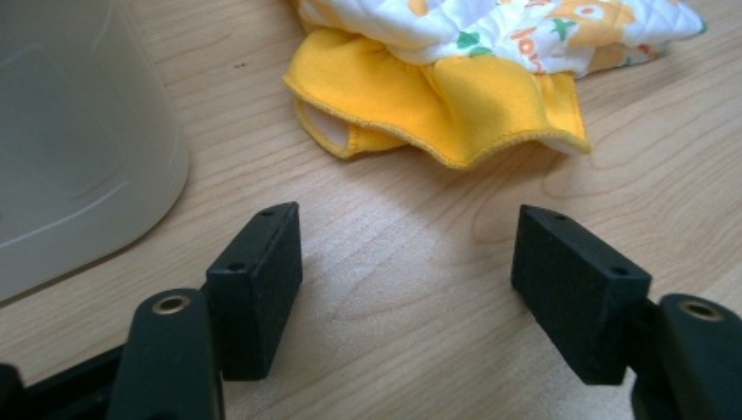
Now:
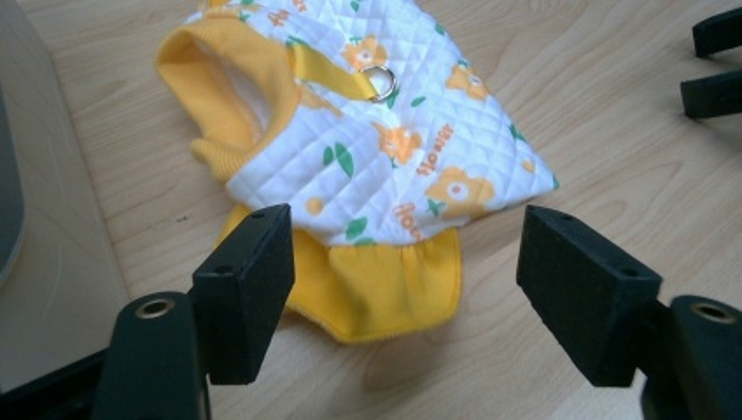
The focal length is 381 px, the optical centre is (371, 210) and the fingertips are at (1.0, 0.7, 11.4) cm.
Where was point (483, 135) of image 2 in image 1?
out of view
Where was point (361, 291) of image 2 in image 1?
[484, 96]
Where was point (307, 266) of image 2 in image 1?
[400, 99]
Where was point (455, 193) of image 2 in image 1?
[587, 14]
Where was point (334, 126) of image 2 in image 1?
out of view
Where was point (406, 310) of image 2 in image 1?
[544, 116]
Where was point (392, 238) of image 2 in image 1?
[512, 58]
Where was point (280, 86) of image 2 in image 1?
out of view
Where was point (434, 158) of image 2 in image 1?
out of view
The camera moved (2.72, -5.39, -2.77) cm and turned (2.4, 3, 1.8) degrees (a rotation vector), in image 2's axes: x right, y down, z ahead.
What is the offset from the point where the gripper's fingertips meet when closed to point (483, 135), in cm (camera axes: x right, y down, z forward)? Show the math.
In image 1: out of view, so can't triangulate
Estimated depth ≈ 17.6 cm
Right of the camera = (x - centre x) · depth / focal length = (483 - 371) · 17.6 / 381 = 5.2 cm
Down from the camera = (y - centre y) · depth / focal length = (135 - 210) · 17.6 / 381 = -3.5 cm
Offset = (right, down, depth) - fingertips = (5.2, -3.5, 17.6) - (1.0, 0.7, 11.4) = (4.2, -4.2, 6.2) cm
Is that point where the fingertips would close? no
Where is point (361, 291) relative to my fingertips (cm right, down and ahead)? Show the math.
In image 1: (484, 96)
Lens distortion: small
Without the rotation = (484, 96) rotated by (-2.4, -3, -1.8) degrees = (458, 112)
Disparity in y = 112 - 291 = -179 px
Pixels from centre = 112 - 210 = -98 px
Depth = (focal length · move down - pixels from centre · move ahead) / disparity = (381 · (-5.39) - (-98) · (-2.77)) / (-179) = (-2053.59 - 271.46) / (-179) = -2325.05 / (-179) = 13.0 cm
Right of the camera = (x - centre x) · depth / focal length = (361 - 371) · 13.0 / 381 = -0.3 cm
Down from the camera = (y - centre y) · depth / focal length = (291 - 210) · 13.0 / 381 = 2.8 cm
Offset = (right, down, depth) - fingertips = (-0.3, 2.8, 13.0) - (1.0, 0.7, 11.4) = (-1.3, 2.1, 1.6) cm
Is that point where the fingertips would close? no
